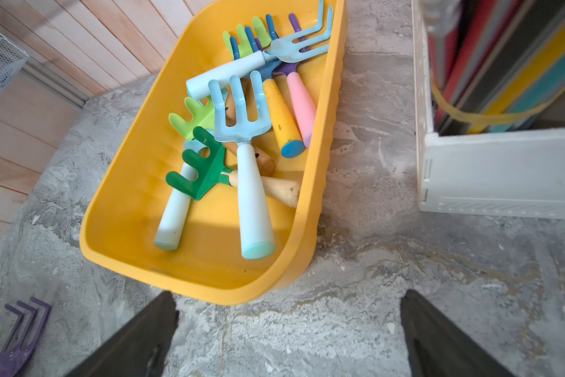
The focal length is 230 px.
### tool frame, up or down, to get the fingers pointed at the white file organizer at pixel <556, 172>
In the gripper frame, the vertical direction toward the white file organizer at pixel <556, 172> is up.

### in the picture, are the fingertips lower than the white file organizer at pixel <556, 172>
Yes.

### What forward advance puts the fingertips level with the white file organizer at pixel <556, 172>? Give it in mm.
Approximately 37 mm.

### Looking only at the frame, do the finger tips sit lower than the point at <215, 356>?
No.

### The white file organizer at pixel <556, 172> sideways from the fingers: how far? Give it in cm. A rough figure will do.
13 cm right to line up with the white file organizer at pixel <556, 172>.

